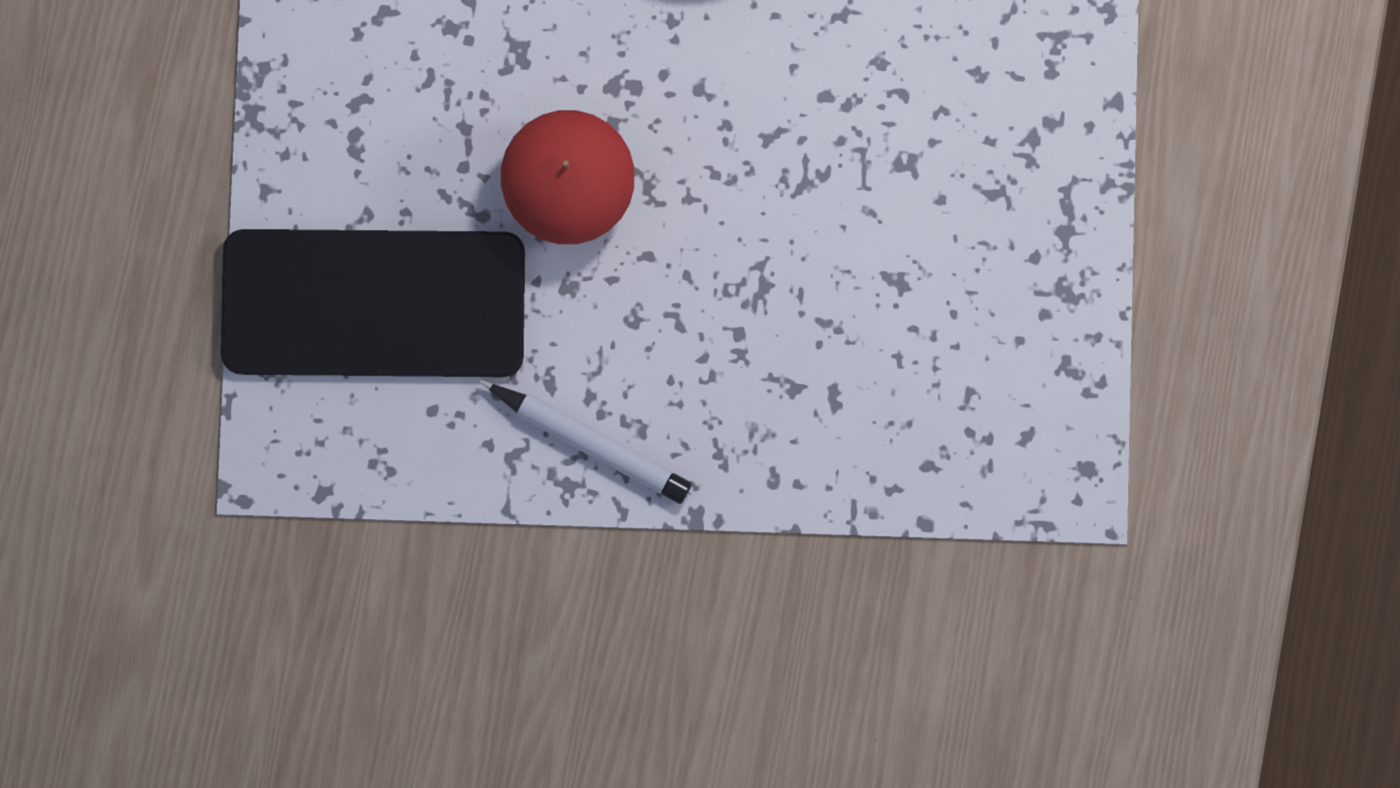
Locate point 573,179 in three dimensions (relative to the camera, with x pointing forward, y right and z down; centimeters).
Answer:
(221.2, -6.0, -10.2)

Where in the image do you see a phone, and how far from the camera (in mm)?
(373, 303), 2256 mm

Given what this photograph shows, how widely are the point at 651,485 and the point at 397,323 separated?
0.481 ft

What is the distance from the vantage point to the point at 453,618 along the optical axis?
224.8cm

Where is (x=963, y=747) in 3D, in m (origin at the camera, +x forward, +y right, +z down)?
(2.242, 0.127, 0.171)

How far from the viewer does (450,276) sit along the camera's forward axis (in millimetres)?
2258

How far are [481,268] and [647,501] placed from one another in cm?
13.9

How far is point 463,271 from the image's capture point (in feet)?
7.410

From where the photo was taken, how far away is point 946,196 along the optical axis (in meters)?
2.273

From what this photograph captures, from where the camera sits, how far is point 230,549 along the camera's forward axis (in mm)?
2251

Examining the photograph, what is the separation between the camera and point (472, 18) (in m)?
2.282

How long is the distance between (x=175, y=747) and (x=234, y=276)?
9.04 inches

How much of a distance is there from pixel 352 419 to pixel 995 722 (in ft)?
1.130

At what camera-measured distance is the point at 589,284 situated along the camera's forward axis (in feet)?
7.436

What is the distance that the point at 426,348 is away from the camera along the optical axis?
7.394ft
